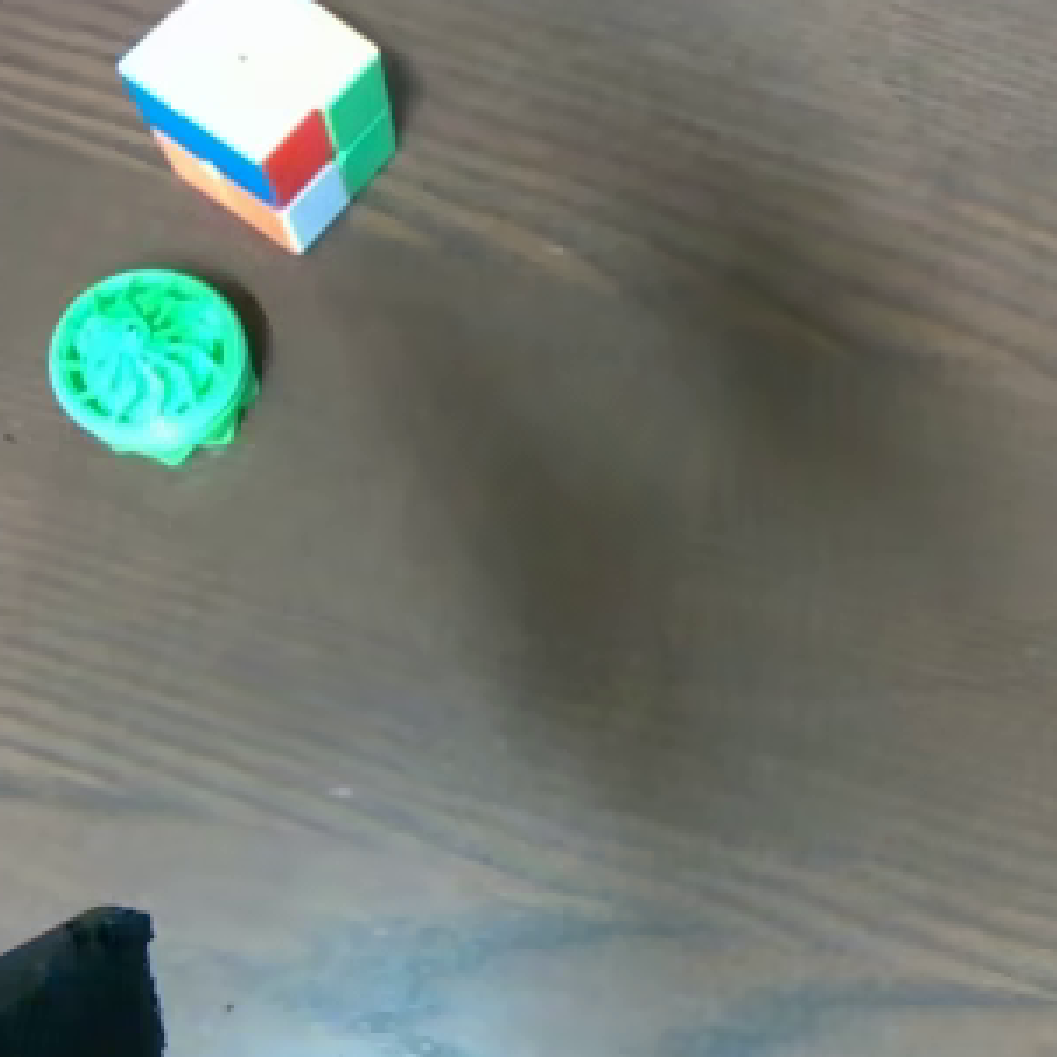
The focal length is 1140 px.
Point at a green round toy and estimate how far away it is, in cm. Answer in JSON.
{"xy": [152, 372], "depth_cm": 31.1}
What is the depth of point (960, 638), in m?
0.347
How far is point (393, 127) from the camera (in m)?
0.365
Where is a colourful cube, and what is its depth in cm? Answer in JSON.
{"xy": [250, 75], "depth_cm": 30.6}
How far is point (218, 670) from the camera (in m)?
0.320
